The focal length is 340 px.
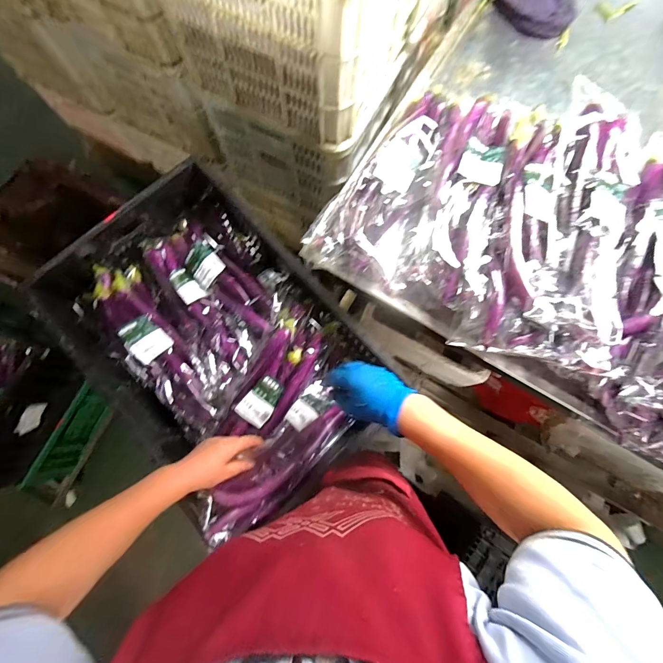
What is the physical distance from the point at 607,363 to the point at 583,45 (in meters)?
0.717

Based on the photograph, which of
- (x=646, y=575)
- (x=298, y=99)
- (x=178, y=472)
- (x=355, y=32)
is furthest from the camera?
(x=646, y=575)

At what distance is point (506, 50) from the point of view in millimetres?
721

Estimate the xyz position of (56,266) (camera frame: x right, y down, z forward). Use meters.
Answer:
(-0.480, -0.114, 0.600)

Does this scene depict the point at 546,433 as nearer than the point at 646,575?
Yes

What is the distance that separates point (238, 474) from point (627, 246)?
26.82 inches

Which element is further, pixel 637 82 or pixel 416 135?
pixel 637 82

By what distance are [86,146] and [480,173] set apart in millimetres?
1520

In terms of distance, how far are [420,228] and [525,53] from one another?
550 mm

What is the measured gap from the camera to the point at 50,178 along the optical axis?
1278 millimetres

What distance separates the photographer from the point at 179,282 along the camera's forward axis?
2.231 ft

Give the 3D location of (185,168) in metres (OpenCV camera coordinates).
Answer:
(-0.270, -0.301, 0.636)

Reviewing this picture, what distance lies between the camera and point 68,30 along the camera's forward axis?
2.637 ft

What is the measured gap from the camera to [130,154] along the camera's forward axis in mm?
1339

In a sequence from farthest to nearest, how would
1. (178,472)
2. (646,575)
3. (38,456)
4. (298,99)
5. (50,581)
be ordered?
(646,575)
(38,456)
(298,99)
(178,472)
(50,581)

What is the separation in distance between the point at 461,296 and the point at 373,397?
206 mm

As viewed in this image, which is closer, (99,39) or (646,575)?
(99,39)

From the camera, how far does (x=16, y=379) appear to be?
84.5cm

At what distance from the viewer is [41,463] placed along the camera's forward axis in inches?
42.19

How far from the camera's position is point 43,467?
1.100 meters

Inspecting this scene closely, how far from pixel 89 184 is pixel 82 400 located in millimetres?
882

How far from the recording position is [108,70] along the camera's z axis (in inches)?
34.77

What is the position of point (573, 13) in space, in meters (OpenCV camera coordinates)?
(0.503, -0.662, 0.713)
